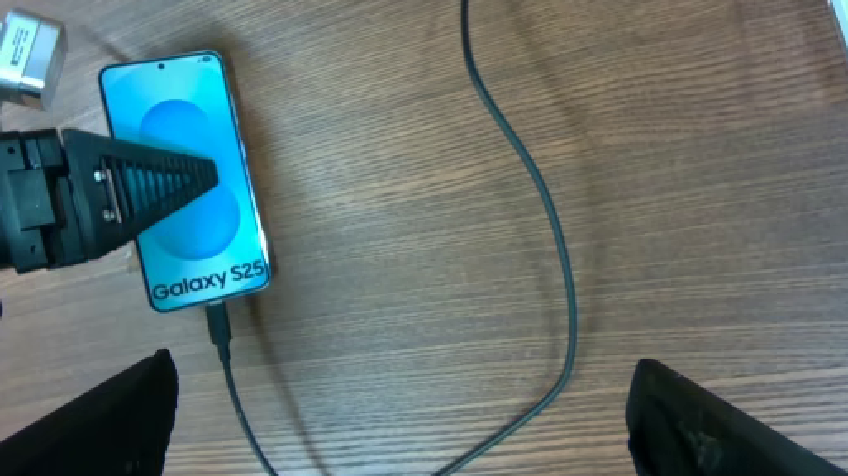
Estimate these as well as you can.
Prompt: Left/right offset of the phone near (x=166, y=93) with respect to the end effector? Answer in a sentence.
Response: Laterally, the phone near (x=166, y=93) lies away from the gripper tips by 138 millimeters to the left.

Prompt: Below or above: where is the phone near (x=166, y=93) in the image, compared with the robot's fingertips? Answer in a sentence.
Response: In the image, the phone near (x=166, y=93) is above the robot's fingertips.

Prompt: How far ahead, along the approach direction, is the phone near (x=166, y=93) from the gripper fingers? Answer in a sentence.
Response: The remaining forward travel before the fingers are even with the phone near (x=166, y=93) is 232 millimeters.

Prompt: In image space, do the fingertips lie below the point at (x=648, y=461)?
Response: No.

